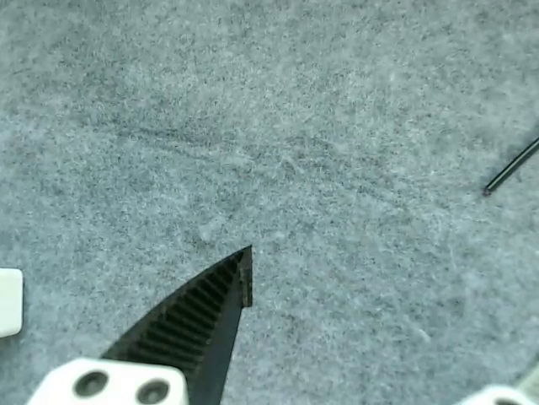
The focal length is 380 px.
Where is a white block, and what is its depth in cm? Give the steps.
Location: (9, 299)
Edge pixels: (11, 268), (11, 335)
Size in the image = 335 - 268 = 67 px
Real size: about 2.9 cm
Distance = focal length * real size / size in the image = 380 * 2.9 / 67 = 16.4 cm
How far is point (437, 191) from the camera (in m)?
0.165
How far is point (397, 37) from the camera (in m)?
0.175
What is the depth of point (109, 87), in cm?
18.4
